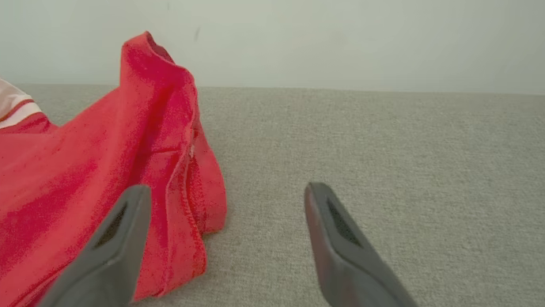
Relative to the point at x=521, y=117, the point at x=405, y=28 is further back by 15.1 cm.
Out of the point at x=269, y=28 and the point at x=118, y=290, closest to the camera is the point at x=118, y=290.
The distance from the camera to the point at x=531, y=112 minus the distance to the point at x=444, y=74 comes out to -16.7 cm.
